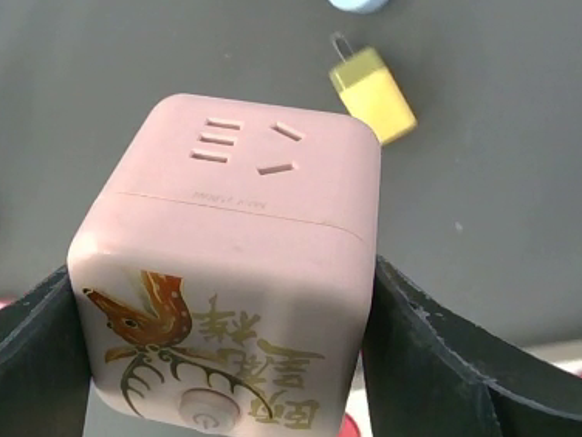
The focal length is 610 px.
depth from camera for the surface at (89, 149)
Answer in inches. 15 inches.
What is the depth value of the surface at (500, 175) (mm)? 331 millimeters.
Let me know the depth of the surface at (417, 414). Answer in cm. 10 centimeters.
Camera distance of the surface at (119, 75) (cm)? 37 centimeters.
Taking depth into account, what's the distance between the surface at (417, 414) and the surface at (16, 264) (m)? 0.35 meters.
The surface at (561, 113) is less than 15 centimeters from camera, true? No.
